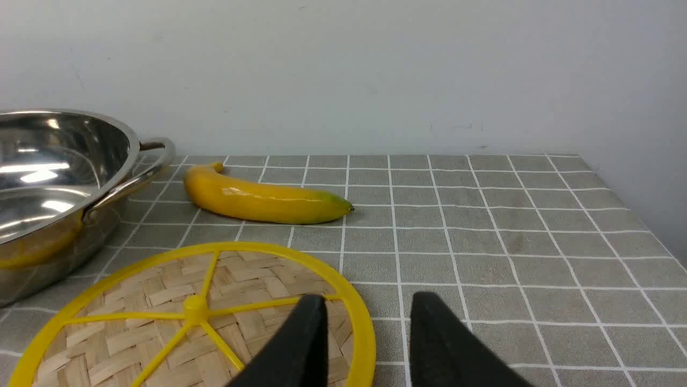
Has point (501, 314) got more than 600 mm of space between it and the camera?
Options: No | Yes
No
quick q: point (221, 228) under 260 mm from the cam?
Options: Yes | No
No
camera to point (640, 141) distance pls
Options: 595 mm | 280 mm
595 mm
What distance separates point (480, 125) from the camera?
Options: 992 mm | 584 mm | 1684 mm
584 mm
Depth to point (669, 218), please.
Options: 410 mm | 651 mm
651 mm
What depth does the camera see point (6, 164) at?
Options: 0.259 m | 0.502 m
0.502 m
